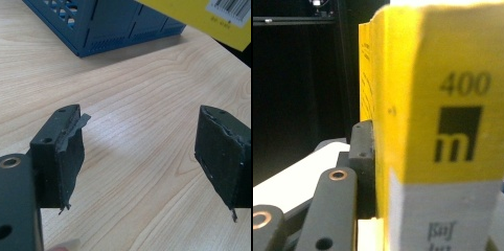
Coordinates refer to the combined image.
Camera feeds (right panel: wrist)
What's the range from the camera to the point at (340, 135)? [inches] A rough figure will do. ~72 inches.
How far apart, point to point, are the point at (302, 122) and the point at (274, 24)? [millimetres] ~630 millimetres.
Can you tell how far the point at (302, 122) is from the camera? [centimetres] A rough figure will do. ~151 centimetres.
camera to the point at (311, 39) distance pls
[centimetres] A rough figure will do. ~147 centimetres.
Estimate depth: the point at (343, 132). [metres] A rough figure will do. ~1.83 metres.
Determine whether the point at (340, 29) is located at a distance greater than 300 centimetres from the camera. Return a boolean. False
